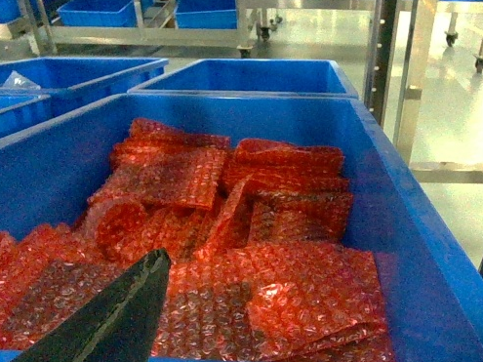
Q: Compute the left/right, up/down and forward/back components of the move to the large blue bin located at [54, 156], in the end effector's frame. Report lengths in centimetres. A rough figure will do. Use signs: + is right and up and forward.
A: [-25, -11, 28]
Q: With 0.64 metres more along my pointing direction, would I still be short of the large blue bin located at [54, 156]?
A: No
